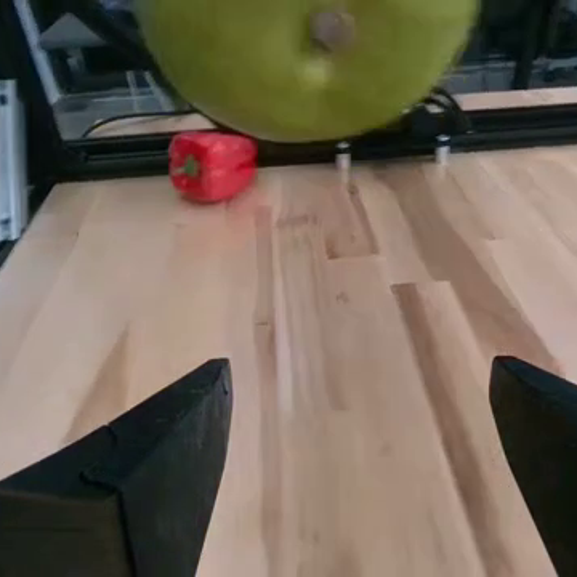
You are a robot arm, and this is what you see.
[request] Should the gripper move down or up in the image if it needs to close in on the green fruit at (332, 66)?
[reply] up
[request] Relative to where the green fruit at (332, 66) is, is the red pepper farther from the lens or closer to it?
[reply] farther
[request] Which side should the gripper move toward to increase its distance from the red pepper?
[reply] right
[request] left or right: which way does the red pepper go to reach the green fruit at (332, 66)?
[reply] right
